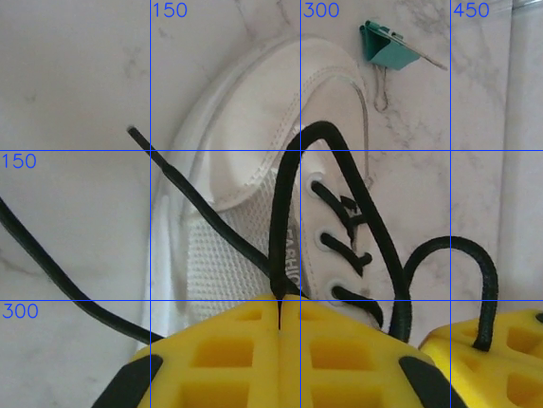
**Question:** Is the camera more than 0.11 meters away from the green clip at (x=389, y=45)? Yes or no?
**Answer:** yes

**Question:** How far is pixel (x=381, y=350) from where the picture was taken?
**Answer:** 0.066 meters

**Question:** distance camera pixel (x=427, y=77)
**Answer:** 0.342 meters

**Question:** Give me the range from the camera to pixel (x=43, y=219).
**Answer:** 0.120 meters

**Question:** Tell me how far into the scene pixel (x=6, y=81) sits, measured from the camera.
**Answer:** 0.111 meters

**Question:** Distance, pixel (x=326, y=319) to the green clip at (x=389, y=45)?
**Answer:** 0.226 meters

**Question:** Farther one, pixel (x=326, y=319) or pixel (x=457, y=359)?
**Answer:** pixel (x=457, y=359)

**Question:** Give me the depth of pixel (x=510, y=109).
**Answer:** 0.624 meters

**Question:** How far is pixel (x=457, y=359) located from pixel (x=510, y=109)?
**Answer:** 0.657 meters

